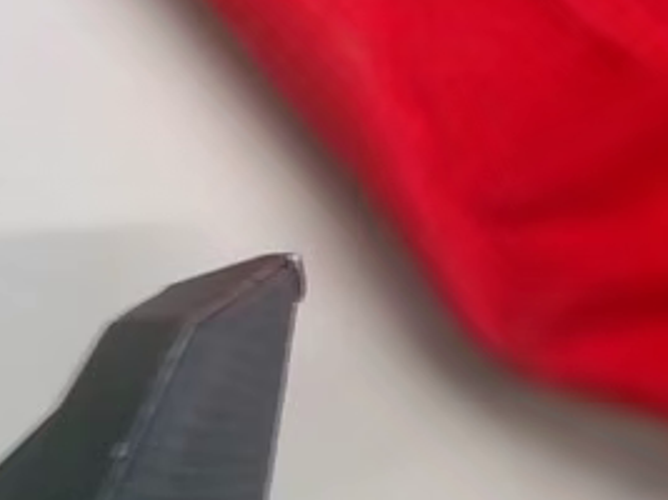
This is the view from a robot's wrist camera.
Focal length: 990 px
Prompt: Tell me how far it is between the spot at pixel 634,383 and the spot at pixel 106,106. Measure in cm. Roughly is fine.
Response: 8cm

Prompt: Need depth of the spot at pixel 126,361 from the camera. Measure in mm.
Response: 74mm

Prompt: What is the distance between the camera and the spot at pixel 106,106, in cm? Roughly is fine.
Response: 14cm

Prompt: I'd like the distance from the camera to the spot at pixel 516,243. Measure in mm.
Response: 127mm

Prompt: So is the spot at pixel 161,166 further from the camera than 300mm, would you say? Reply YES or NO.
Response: NO

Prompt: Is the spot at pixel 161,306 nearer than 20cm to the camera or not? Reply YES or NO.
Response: YES

